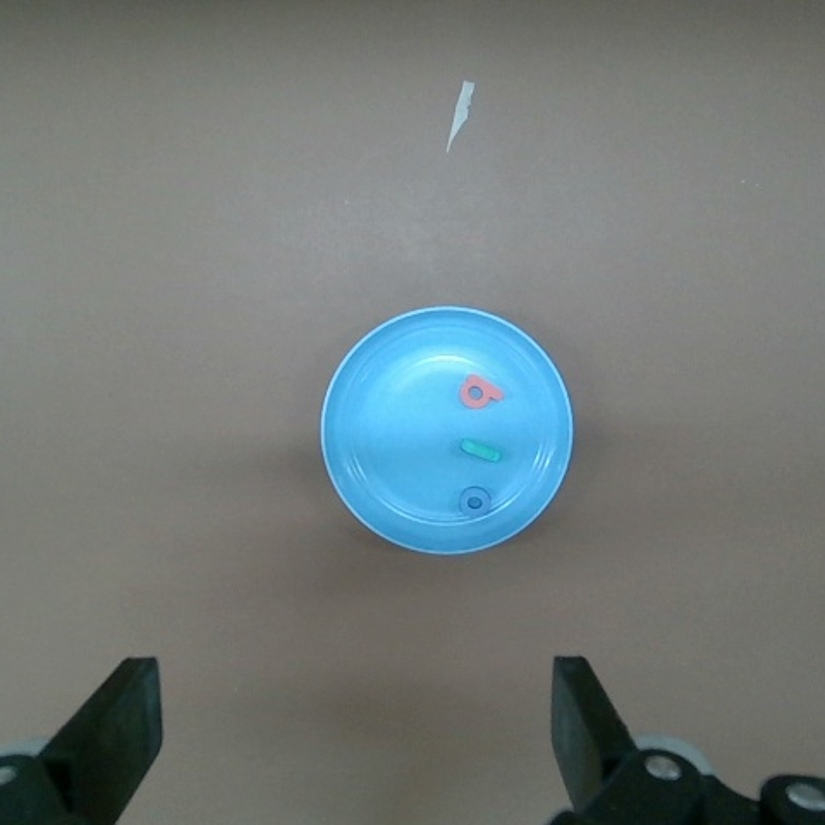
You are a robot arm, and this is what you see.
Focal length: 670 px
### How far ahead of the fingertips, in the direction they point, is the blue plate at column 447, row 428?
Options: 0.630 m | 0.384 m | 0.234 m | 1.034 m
0.384 m

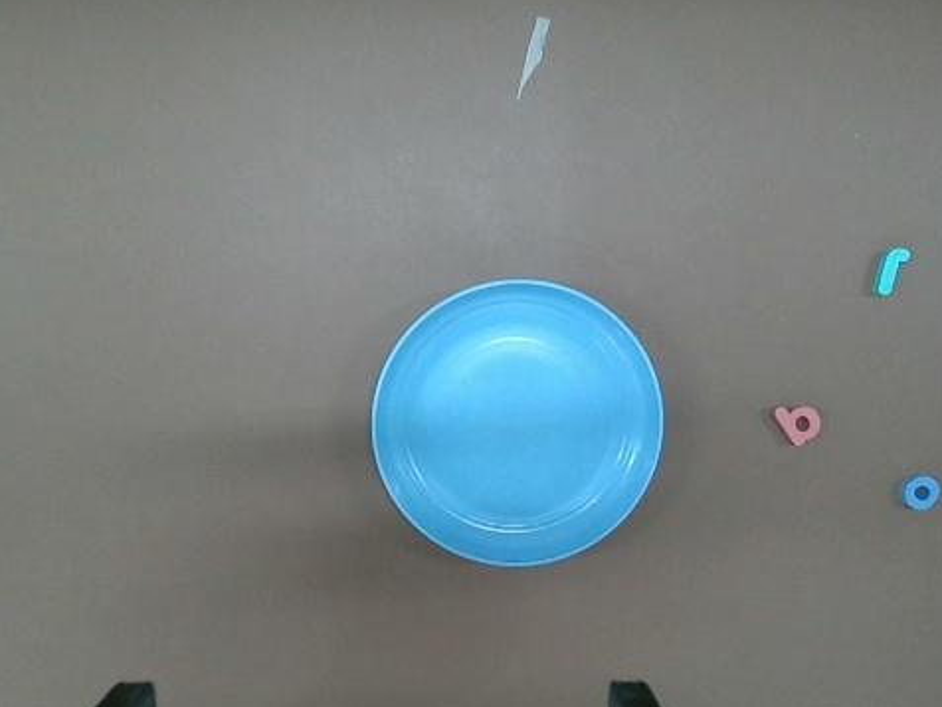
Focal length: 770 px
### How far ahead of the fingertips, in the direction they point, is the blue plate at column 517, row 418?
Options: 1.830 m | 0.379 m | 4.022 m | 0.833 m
0.379 m

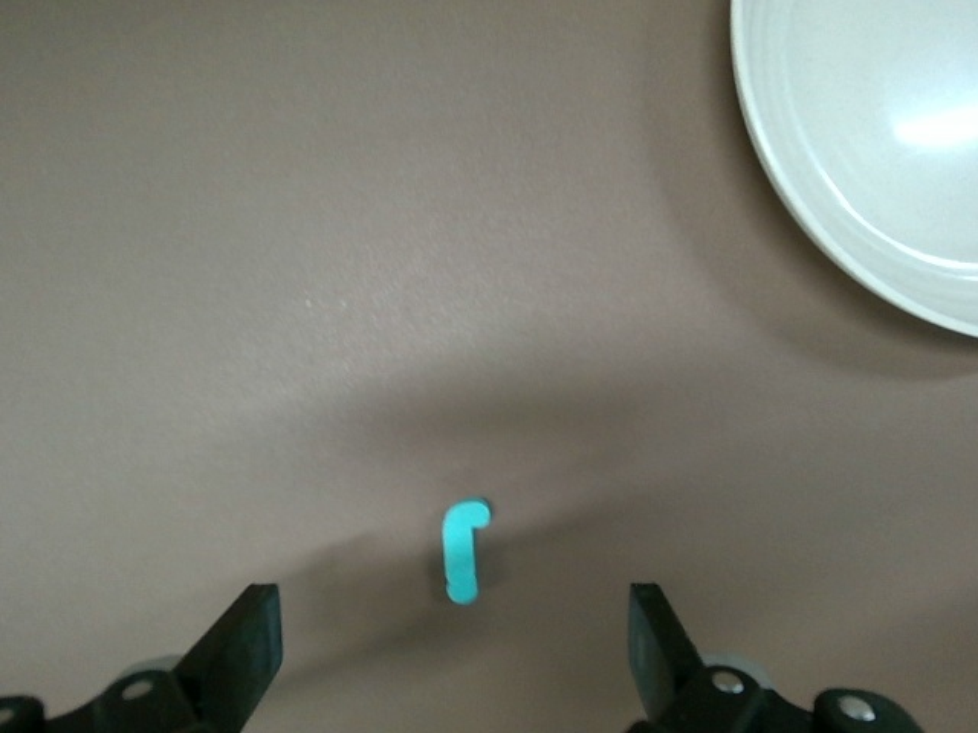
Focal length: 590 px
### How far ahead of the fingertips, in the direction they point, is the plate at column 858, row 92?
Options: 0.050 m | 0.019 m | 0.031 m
0.050 m

